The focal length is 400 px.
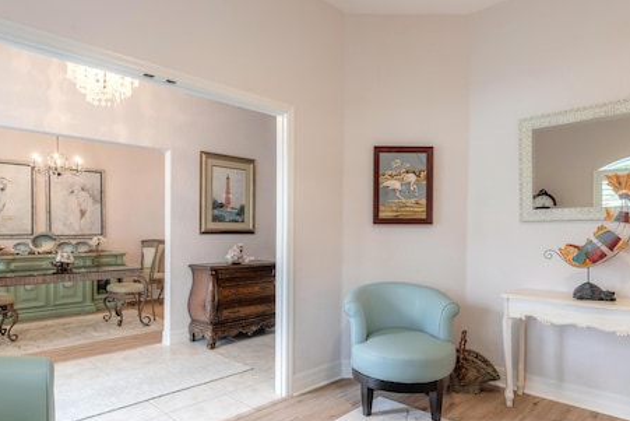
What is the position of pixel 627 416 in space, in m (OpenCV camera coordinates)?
(2.10, 1.38, 2.58)

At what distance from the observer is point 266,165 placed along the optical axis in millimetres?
5828

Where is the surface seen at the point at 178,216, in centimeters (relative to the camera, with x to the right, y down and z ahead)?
(-158, 7, 475)

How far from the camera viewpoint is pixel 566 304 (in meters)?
2.55

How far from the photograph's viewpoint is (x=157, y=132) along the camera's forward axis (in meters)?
4.63

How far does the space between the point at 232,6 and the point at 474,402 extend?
3.29 m

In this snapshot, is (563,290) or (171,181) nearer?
(563,290)

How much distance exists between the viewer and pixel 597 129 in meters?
2.82

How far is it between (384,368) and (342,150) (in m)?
1.87

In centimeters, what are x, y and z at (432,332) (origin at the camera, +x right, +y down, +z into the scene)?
(87, 90, 292)

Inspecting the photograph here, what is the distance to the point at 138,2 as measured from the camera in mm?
2362

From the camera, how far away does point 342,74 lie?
3.63 meters

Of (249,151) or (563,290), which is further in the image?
(249,151)

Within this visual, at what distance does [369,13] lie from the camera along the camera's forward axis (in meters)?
3.61

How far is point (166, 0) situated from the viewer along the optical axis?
8.15 ft

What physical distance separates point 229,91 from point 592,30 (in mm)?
2594

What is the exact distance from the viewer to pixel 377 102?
358cm

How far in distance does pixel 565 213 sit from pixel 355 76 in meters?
2.03

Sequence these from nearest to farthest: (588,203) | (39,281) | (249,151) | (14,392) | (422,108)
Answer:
(14,392) < (588,203) < (422,108) < (39,281) < (249,151)

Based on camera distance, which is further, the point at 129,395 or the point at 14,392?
the point at 129,395

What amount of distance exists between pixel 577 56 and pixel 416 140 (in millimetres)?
1282

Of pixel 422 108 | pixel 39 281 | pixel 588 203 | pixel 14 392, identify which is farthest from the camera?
pixel 39 281

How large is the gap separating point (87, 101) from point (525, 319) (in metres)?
4.57
